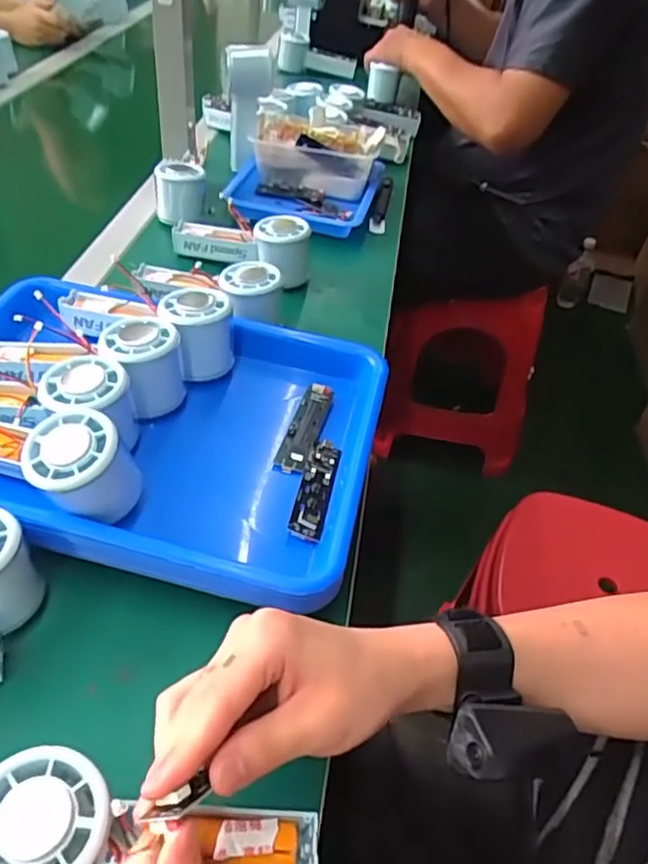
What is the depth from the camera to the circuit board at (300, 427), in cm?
50.3
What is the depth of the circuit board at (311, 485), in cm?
46.0
